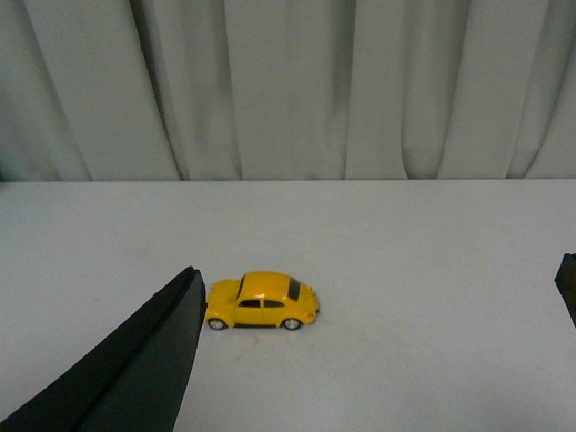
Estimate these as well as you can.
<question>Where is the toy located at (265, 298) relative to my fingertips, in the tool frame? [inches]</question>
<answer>2.3 inches left, then 8.2 inches down, then 7.5 inches forward</answer>
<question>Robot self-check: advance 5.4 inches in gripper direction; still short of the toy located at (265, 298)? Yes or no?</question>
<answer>yes</answer>
